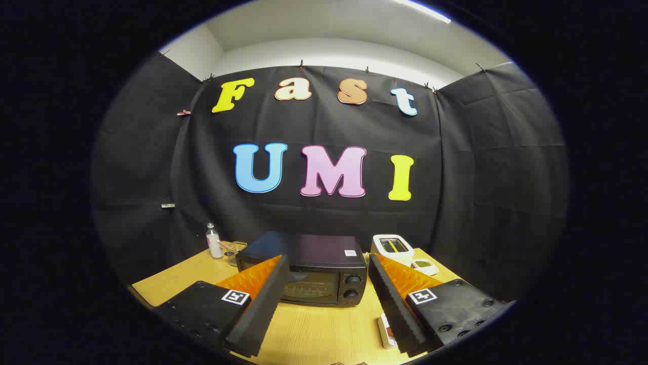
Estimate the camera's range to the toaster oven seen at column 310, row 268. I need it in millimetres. 340 mm.
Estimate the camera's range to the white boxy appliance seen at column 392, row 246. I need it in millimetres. 524 mm.
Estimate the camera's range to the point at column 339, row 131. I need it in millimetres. 923 mm.
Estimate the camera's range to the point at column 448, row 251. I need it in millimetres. 879 mm.
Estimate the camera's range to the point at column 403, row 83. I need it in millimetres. 972 mm.
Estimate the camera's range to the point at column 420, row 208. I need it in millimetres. 992 mm.
